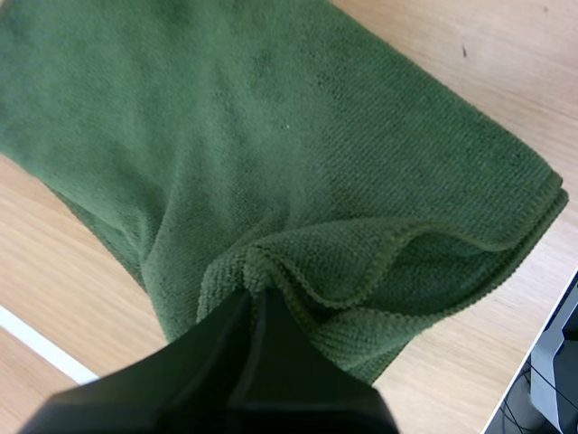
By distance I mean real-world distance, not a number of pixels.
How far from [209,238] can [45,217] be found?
14.6cm

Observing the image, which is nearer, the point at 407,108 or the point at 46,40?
the point at 407,108

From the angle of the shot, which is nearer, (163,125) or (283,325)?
(283,325)

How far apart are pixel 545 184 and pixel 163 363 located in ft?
0.545

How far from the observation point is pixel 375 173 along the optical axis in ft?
0.566

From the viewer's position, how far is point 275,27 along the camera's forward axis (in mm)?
195

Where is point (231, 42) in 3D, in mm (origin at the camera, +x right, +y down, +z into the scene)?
(-37, -100, 201)

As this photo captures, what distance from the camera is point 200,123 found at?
0.680ft

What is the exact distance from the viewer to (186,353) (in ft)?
0.241

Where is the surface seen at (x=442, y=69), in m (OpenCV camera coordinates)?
(0.085, -0.084, 0.201)

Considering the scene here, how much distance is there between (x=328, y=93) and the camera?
183 millimetres

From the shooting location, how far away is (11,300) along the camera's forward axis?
25.5cm

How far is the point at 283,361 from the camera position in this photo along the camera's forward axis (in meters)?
0.068

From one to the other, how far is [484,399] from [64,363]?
270 millimetres

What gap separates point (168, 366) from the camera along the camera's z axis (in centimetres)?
6.6

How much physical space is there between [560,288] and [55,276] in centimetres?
31.8

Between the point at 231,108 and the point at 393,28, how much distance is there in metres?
0.108

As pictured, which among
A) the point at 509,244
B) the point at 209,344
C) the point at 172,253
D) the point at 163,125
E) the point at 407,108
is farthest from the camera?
the point at 163,125

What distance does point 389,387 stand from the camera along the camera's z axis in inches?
7.81

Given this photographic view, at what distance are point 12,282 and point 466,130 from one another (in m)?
0.316

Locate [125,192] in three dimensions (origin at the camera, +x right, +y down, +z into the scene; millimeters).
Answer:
(-106, -14, 218)

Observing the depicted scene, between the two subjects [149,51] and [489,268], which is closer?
[489,268]

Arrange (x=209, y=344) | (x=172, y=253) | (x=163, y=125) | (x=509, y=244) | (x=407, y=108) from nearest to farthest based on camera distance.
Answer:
(x=209, y=344) < (x=509, y=244) < (x=407, y=108) < (x=172, y=253) < (x=163, y=125)
